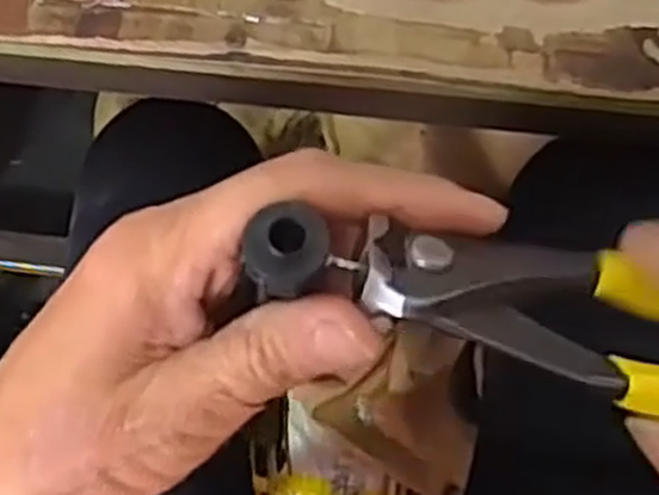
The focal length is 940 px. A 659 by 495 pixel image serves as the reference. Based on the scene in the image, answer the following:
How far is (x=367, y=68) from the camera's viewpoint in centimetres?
41.3

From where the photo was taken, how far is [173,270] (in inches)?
8.47

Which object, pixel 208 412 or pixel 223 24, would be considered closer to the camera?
pixel 208 412

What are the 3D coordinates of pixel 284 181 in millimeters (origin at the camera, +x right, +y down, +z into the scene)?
(-11, -15, 214)

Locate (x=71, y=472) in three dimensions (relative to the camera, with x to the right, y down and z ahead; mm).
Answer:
(-62, 54, 224)

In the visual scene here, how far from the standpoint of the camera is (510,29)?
0.41 metres

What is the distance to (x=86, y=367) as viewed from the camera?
217mm

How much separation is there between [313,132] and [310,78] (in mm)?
732

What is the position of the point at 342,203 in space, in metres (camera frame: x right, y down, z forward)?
(0.003, -0.010, 0.213)

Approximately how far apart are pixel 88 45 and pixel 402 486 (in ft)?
2.44

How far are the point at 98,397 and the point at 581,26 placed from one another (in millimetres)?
286

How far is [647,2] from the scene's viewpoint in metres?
0.41

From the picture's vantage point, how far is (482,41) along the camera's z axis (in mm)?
410

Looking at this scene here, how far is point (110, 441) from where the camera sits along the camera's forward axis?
220 millimetres

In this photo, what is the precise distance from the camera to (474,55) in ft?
1.34

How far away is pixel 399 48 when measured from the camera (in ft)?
1.35

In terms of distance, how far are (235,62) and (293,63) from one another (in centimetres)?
2.6

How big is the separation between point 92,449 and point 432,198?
0.10 m
